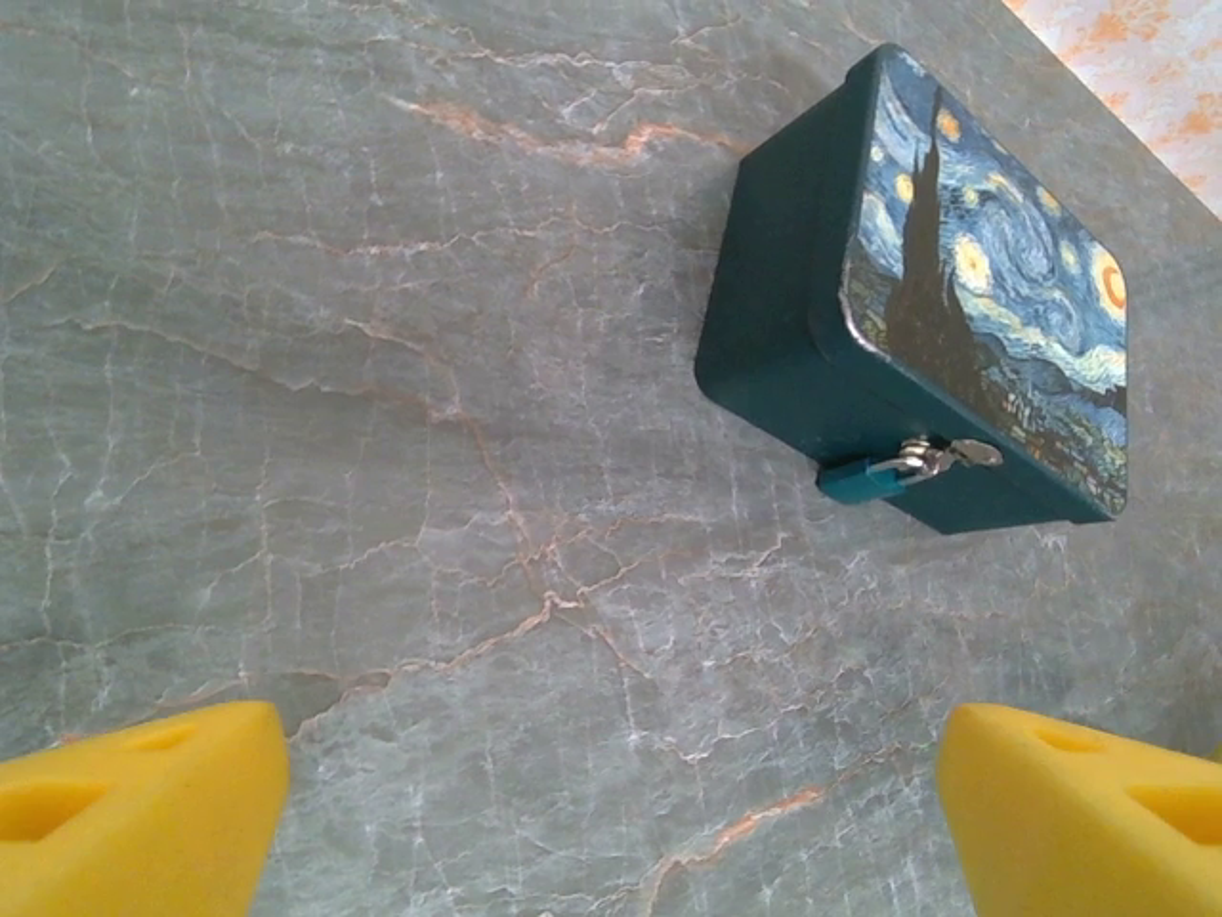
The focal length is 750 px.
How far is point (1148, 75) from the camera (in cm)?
57.9
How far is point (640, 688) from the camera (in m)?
0.25
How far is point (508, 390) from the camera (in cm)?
24.2
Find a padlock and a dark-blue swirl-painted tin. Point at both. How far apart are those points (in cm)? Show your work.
Padlock: pixel (881, 482), depth ≈ 29.6 cm
Dark-blue swirl-painted tin: pixel (955, 287), depth ≈ 26.0 cm
Offset in the image plane ≈ 7.0 cm
Depth offset = 29.6 − 26.0 = 3.6 cm
Total distance = √(offset in the image plane² + depth offset²) = √(7.0² + 3.6²) = 7.9 cm
